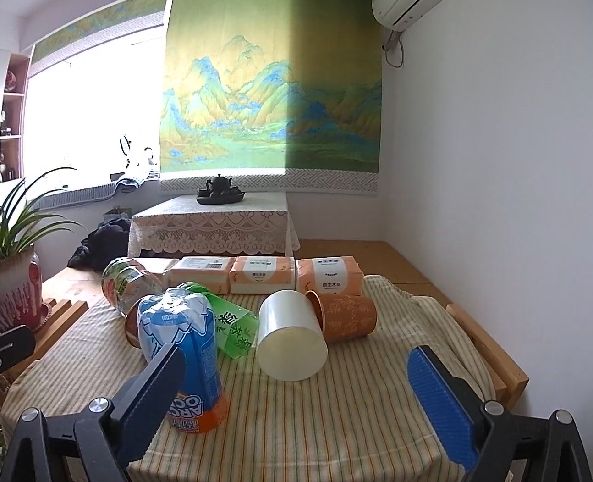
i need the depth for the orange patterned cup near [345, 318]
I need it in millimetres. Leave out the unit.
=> 333
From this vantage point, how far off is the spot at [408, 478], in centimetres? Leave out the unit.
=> 16.3
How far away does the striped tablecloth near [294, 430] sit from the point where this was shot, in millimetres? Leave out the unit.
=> 218
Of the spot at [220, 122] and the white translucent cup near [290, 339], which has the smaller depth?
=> white translucent cup near [290, 339]
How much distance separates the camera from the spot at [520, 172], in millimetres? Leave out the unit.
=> 693
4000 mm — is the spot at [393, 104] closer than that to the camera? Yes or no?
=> yes
